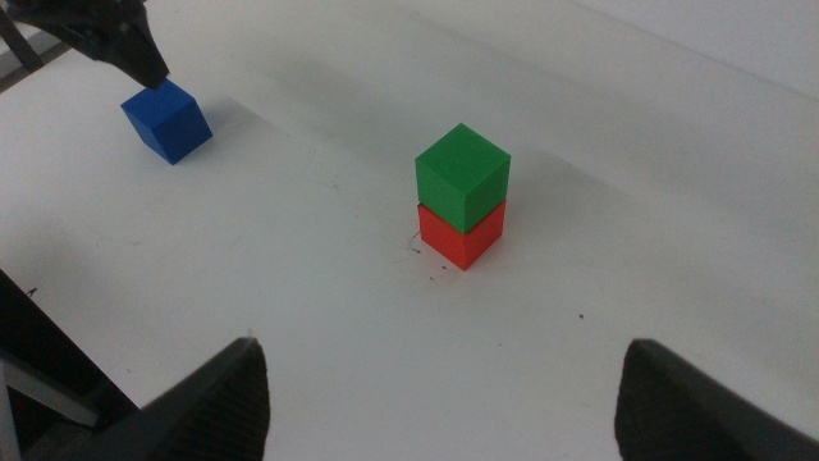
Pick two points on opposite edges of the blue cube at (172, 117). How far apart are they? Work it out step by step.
Actual size ≈ 6.8 cm
Edges: (141, 139), (196, 102)
Size in the image = √((196 - 141)² + (139 - 102)²) = 66 px
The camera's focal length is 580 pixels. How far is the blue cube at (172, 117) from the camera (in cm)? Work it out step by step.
Depth = focal length × actual size / size in the image = 580 × 6.8 / 66 = 59.8 cm
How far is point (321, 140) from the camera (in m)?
0.579
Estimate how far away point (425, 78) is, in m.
0.629
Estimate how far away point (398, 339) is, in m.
0.452
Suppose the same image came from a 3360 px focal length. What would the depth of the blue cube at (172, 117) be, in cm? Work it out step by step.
Depth = focal length × actual size / size in the image = 3360 × 6.8 / 66 = 346.2 cm
